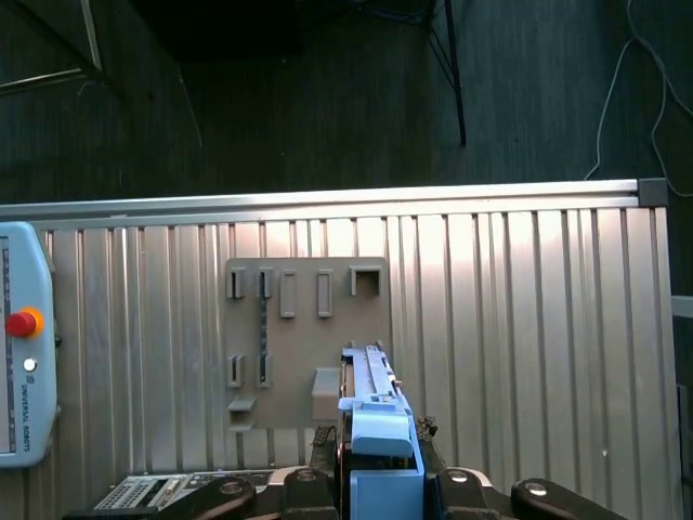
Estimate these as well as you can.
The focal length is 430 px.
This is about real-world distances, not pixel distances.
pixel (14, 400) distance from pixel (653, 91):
179.6 cm.
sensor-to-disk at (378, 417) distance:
13.1 cm.
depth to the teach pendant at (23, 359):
50.5 cm.
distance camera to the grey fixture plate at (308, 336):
54.3 cm.
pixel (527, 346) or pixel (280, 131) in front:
Pixel (527, 346).
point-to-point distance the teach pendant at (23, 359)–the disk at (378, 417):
54.9 cm.
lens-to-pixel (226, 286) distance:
53.0 cm.
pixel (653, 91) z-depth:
137.6 cm.
